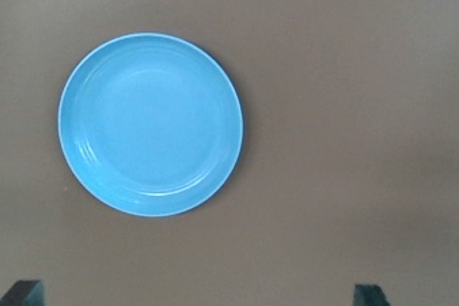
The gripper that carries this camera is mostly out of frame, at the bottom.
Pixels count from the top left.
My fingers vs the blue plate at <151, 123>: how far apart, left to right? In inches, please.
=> 3.2 inches to the left, more or less.
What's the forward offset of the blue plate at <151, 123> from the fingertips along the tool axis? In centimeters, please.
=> 42.0 centimeters more.
